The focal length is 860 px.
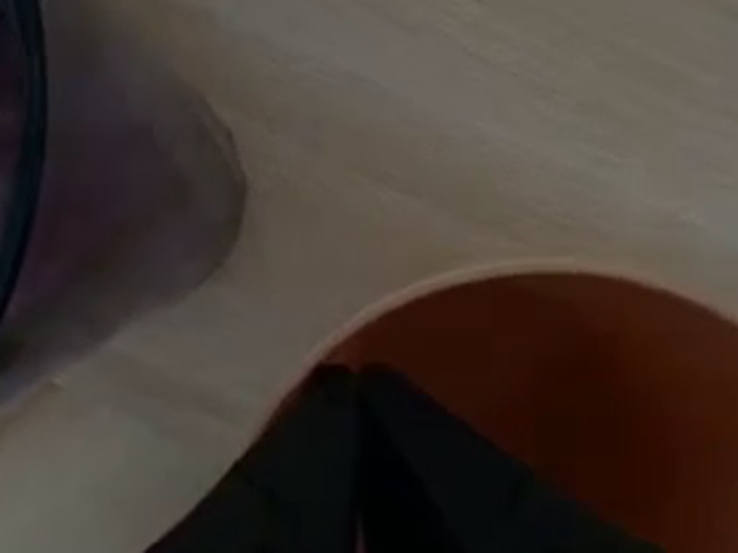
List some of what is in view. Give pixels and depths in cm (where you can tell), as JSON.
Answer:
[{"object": "pale wooden shelf", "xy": [546, 75], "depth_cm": 22.6}, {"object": "pale-orange plastic cup", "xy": [599, 403]}]

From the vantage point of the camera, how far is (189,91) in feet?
0.718

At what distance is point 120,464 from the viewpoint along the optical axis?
279 mm

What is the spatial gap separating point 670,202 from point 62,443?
0.663ft

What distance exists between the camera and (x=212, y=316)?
0.765ft

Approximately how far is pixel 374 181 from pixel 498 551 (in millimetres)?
173

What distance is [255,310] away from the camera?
0.763ft

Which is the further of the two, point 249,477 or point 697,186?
point 697,186

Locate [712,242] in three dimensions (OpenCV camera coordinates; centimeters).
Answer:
(8.6, -0.9, 22.5)

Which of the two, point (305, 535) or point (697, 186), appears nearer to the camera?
point (305, 535)

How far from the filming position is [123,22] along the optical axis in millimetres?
230

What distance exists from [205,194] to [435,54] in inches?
3.52

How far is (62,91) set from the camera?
0.076 metres

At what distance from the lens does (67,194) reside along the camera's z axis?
80 mm

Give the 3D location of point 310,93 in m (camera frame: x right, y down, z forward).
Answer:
(-0.016, -0.049, 0.229)

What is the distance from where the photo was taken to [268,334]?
23.3 centimetres

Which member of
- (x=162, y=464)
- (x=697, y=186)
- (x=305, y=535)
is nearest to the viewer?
(x=305, y=535)
